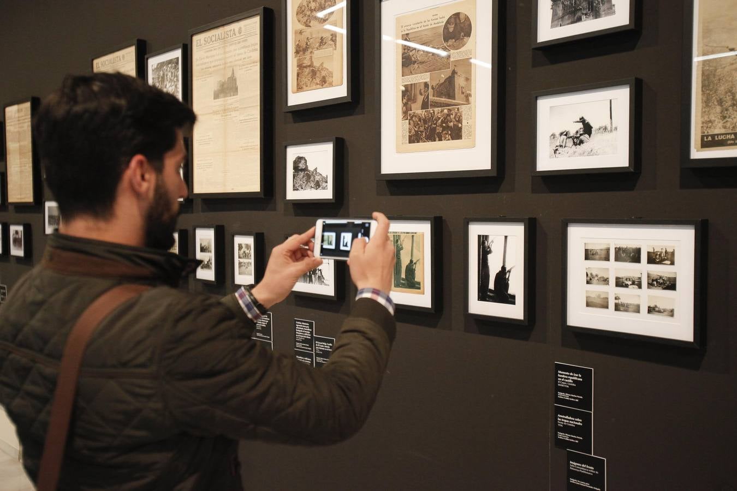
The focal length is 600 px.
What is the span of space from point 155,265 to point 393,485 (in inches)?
61.5

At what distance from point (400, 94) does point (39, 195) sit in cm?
305

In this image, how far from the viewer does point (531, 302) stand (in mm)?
1857

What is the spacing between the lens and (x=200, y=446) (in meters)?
1.08

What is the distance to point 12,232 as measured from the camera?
14.1 feet

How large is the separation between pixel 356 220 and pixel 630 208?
76cm

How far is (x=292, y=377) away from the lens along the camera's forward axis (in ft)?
3.37

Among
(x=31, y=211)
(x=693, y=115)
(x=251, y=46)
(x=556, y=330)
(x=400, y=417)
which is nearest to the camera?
(x=693, y=115)

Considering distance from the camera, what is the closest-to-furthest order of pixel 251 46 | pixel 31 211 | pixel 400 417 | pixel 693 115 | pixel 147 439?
pixel 147 439 → pixel 693 115 → pixel 400 417 → pixel 251 46 → pixel 31 211

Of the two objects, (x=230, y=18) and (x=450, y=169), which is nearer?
(x=450, y=169)

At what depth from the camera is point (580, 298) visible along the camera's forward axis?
1.75 meters

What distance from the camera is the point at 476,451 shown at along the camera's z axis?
2041 mm

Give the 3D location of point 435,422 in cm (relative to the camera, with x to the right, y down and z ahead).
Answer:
(24, 63, 215)

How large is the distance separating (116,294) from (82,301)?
63 mm

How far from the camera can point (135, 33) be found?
333 centimetres

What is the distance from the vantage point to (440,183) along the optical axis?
2084 millimetres

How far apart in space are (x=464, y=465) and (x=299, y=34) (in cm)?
179

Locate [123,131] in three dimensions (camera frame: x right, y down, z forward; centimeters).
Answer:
(-41, -19, 102)

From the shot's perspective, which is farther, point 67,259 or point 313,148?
point 313,148

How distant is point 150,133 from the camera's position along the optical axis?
1060mm

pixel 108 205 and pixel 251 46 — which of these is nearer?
pixel 108 205

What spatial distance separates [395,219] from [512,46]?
2.29 feet

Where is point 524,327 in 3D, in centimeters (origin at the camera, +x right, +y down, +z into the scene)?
(49, 26, 190)
